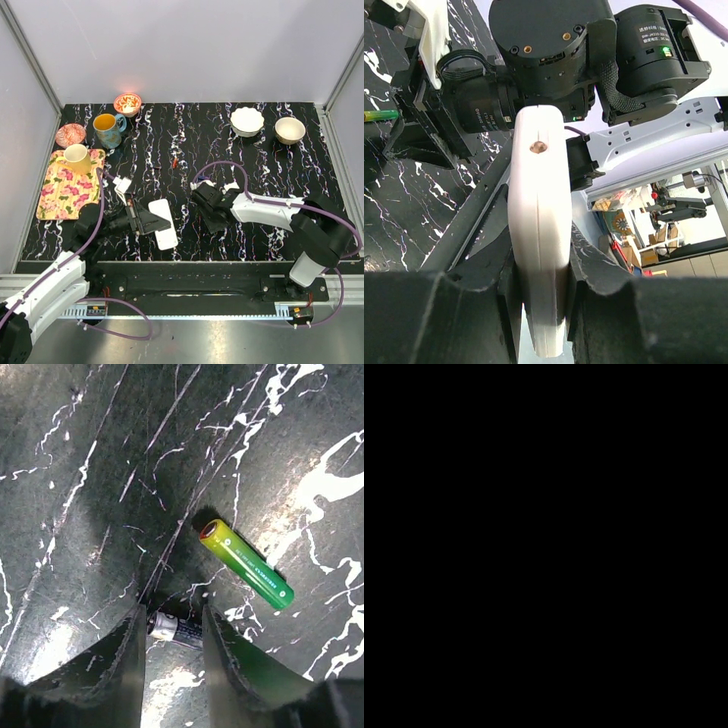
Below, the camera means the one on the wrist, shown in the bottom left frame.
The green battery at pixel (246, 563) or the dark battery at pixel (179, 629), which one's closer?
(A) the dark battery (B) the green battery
B
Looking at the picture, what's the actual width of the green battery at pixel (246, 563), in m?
0.010 metres
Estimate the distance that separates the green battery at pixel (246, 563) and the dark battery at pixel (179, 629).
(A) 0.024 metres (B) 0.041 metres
B
